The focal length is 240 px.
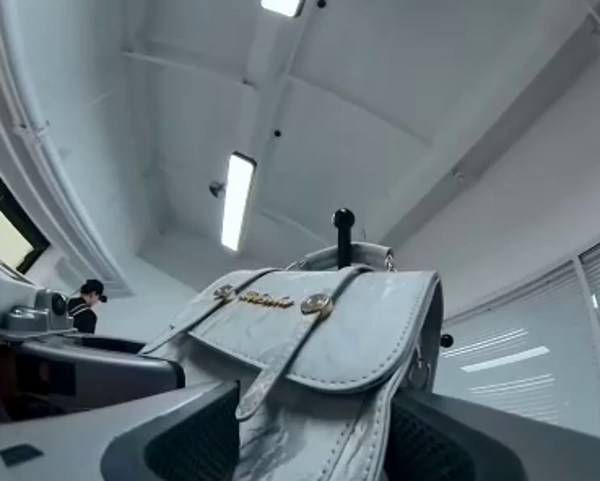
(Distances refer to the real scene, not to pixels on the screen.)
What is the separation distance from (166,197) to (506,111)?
12.399ft

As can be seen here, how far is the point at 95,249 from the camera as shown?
2008 mm

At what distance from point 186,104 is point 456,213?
2.602 metres

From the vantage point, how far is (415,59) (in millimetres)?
1357

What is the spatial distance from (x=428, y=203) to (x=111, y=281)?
376.0 cm

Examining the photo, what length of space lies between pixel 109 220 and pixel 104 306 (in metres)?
1.235

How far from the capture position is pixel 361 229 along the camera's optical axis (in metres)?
2.589

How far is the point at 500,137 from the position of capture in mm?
1477

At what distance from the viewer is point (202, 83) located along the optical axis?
1.898 metres

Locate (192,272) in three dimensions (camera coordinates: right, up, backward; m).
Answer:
(-1.564, -0.438, -3.406)

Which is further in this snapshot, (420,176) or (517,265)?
(420,176)

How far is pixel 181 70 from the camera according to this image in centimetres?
184.4

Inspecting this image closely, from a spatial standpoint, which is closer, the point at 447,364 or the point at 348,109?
the point at 447,364

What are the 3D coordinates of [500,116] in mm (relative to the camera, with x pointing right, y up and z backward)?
(1305, 870, -1287)

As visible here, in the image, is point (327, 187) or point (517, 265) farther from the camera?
point (327, 187)

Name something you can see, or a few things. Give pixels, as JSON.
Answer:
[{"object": "bag", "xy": [311, 462]}]

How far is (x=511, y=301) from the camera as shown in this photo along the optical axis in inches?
40.49

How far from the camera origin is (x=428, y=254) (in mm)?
2034
